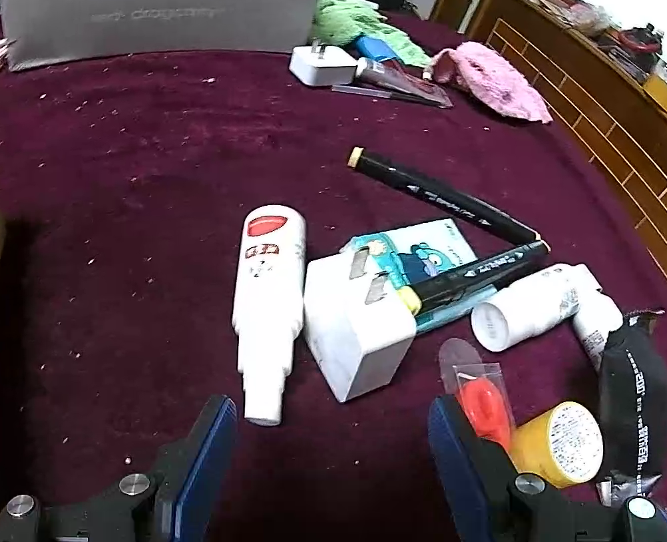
Prompt: Where in the image do you see a white plug adapter, and how far from the camera (in millimetres)?
Response: (361, 331), 136 millimetres

Prompt: Give me the depth of the black marker at pixel (480, 274). No need to be exact.
Response: 199 millimetres

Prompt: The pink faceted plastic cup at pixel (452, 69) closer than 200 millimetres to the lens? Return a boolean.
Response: There isn't a pink faceted plastic cup in this view.

Prompt: Find a white spray bottle. Give the pixel, then the depth in millimetres.
Response: (267, 304), 161 millimetres

Prompt: Find the dark maroon cloth and give the pixel.
Response: (168, 143)

